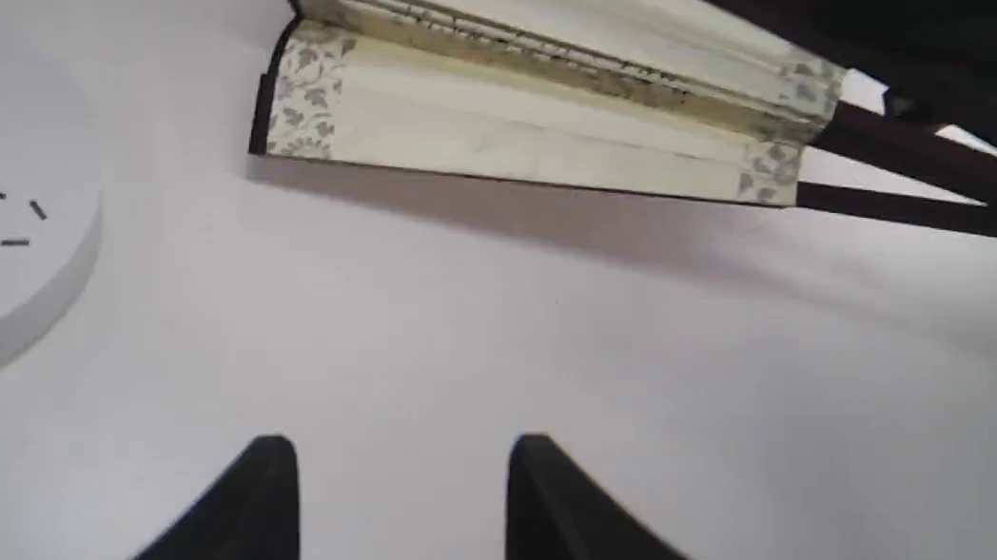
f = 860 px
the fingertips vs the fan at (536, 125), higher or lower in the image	lower
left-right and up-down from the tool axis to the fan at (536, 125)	5 cm to the right / 2 cm up
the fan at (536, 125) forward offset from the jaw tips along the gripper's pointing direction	19 cm
